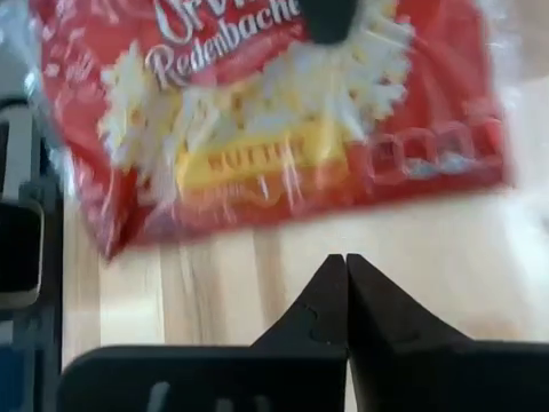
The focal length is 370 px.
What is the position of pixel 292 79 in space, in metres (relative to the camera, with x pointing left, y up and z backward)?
(-0.007, 0.049, -0.146)

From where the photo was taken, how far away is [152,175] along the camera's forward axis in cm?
16.3

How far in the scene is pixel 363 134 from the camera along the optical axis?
0.131 meters

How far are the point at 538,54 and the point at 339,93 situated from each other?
0.218 ft

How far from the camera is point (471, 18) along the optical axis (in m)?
0.124

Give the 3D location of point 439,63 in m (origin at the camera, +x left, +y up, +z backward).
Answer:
(-0.058, 0.050, -0.125)

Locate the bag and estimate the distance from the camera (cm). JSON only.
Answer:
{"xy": [268, 115], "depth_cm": 14.8}

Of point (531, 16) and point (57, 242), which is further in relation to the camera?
point (57, 242)

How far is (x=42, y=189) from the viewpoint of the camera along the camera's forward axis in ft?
0.640

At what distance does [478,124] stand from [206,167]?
0.102 meters

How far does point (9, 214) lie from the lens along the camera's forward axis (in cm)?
17.7

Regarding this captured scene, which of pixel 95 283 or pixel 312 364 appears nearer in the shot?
pixel 312 364

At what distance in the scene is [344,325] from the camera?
0.215 feet

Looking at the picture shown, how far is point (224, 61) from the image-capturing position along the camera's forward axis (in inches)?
6.23

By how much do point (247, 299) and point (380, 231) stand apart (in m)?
0.055

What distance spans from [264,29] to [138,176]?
0.081 m

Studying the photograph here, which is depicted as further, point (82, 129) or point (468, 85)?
point (82, 129)

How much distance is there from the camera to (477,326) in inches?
4.18
